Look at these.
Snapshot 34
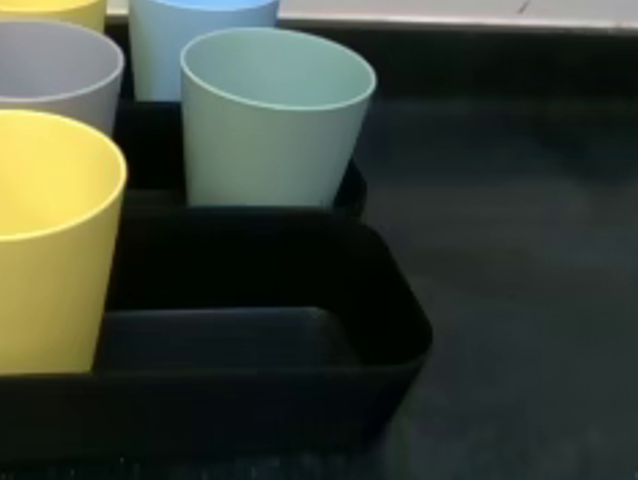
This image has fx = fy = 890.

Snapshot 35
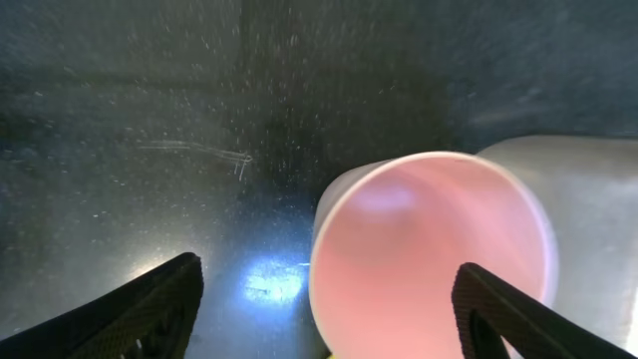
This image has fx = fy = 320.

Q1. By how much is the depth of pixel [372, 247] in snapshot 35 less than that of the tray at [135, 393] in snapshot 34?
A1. 0.099 meters

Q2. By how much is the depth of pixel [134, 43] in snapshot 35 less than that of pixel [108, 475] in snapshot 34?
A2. 0.125 meters

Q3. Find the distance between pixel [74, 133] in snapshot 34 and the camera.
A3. around 0.272 meters

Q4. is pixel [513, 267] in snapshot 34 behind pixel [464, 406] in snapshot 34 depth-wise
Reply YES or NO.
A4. YES

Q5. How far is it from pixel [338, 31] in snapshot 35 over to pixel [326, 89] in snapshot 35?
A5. around 0.029 meters

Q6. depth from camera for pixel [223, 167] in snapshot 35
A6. around 0.161 meters

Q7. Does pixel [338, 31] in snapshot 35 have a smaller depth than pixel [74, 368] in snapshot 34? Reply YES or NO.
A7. YES

